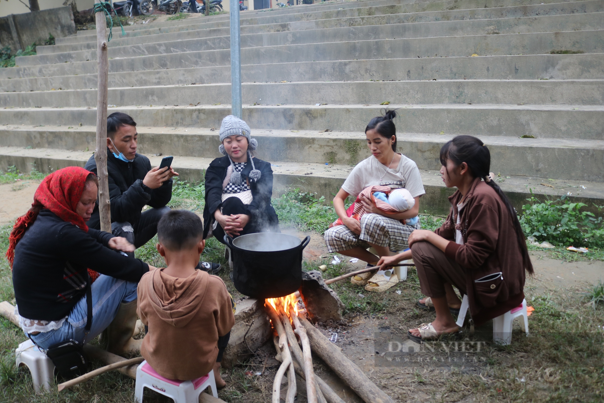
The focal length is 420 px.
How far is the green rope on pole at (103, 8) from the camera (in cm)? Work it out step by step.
Edge pixels: (94, 3), (111, 38)
Real size ≈ 25.9 cm
Size in the image = √((111 − 94)² + (38 − 3)²) = 39 px
Depth = focal length × real size / size in the image = 420 × 25.9 / 39 = 278.9 cm
